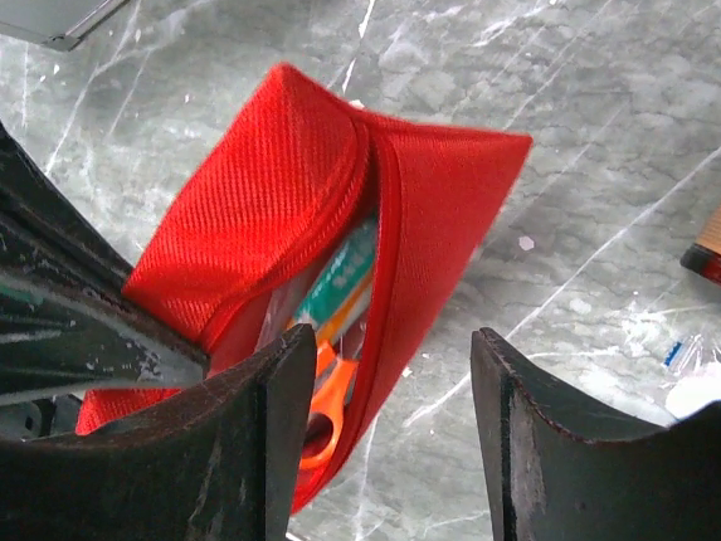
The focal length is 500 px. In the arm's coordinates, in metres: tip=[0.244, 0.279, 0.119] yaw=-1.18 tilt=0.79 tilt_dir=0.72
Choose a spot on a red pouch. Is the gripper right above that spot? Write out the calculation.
Red pouch: at (303, 164)
Where the gripper would land: (473, 278)
Gap right in the picture ≈ -0.004 m
Gap up in the picture ≈ 0.046 m
Picture right, in the arm's axes = (cos(yaw), sin(yaw)) = (cos(-1.18), sin(-1.18)) = (0.381, -0.925)
Picture up, in the arm's axes = (-sin(yaw), cos(yaw)) = (0.925, 0.381)
Move = gap right * picture right + gap up * picture up = -0.004 * (0.381, -0.925) + 0.046 * (0.925, 0.381) = (0.041, 0.021) m
Goal = tip + move = (0.244, 0.279) + (0.041, 0.021) = (0.285, 0.300) m
Length of the move = sqrt(0.041^2 + 0.021^2) = 0.046 m
Lined up (within 0.02 m)? 0.046 >= 0.02, so no
